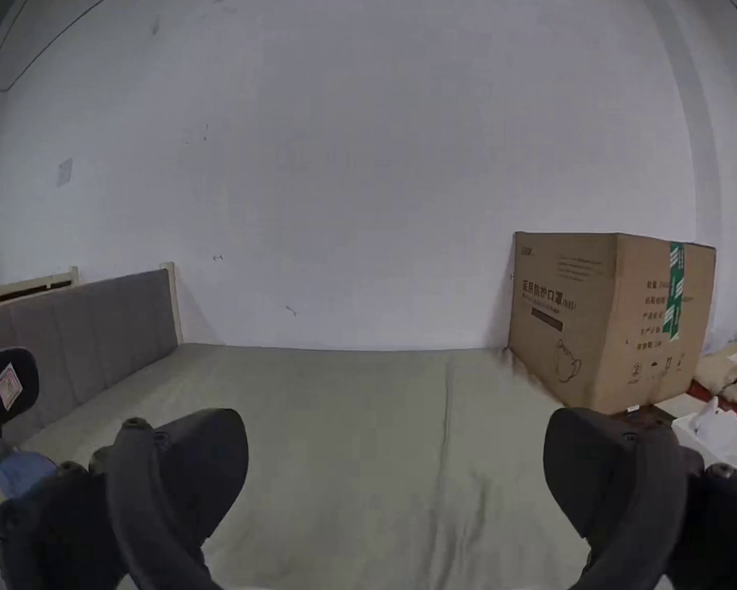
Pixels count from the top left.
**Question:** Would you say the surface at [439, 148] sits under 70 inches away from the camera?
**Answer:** yep

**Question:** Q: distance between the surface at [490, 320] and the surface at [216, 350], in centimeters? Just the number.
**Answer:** 117.4

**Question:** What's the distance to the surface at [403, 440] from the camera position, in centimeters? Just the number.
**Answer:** 62.2

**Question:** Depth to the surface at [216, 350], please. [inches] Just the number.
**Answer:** 45.6

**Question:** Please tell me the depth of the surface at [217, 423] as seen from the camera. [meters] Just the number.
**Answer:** 0.079

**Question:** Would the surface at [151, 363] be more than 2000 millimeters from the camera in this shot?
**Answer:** nope

